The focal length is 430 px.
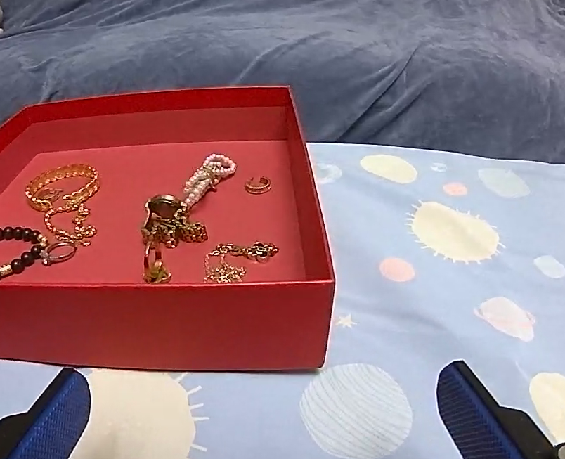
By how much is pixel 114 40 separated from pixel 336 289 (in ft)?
2.603

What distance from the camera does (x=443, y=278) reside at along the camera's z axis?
23.5 centimetres

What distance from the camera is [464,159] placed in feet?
1.201

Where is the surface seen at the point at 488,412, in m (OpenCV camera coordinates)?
(0.044, 0.039, 0.079)

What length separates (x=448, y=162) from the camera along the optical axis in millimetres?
358

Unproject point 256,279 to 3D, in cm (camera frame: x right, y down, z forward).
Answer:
(-1.3, 2.6, 22.5)

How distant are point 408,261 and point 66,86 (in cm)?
75.3

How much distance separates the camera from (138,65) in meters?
0.735

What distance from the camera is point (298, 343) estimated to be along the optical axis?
16.6 cm

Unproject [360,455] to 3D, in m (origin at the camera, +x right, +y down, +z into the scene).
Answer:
(0.031, 0.086, 0.149)

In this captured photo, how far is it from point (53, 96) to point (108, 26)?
1.102 feet

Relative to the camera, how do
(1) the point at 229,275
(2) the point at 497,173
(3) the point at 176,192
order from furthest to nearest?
1. (2) the point at 497,173
2. (3) the point at 176,192
3. (1) the point at 229,275

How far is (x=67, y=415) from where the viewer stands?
87 mm

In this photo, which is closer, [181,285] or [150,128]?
[181,285]

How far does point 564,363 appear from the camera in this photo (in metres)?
0.181

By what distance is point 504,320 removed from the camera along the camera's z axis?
0.679 ft

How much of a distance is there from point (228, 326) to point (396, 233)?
5.88 inches

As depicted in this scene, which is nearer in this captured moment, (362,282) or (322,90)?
(362,282)

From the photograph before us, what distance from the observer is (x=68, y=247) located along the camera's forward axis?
0.800 feet

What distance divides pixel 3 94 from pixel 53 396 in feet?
2.911

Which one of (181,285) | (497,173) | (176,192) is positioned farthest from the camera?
(497,173)

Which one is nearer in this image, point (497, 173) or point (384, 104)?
point (497, 173)

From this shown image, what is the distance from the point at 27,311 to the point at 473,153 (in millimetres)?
816
